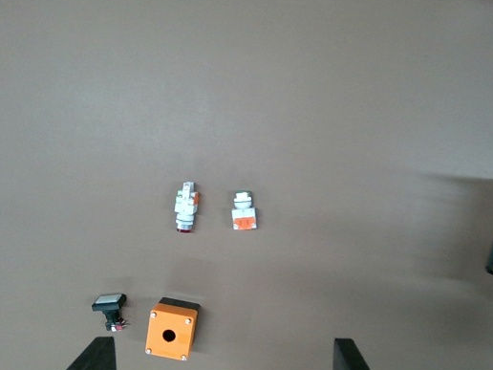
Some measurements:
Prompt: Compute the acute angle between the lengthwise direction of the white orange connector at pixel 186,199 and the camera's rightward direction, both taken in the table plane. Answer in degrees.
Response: 89°

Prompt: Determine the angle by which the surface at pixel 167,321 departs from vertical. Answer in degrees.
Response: 88°

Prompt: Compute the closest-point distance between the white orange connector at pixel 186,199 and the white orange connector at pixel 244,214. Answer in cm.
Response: 5.8 cm

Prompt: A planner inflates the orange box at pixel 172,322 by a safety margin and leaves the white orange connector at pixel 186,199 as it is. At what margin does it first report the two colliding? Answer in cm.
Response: 12.0 cm

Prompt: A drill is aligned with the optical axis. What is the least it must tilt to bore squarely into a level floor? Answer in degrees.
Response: 4°

